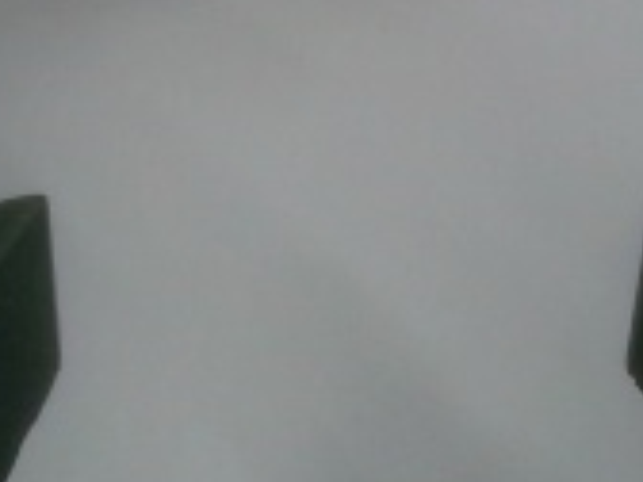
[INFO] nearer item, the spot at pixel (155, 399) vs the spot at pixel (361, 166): the spot at pixel (155, 399)
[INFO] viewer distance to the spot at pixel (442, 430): 7.2 inches
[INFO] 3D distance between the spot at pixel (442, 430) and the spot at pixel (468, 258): 1.8 inches
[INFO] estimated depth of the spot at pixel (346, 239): 8.5 inches
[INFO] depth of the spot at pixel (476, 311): 7.8 inches
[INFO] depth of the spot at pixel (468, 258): 8.2 inches
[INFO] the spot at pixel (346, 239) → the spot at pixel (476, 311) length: 1.5 inches
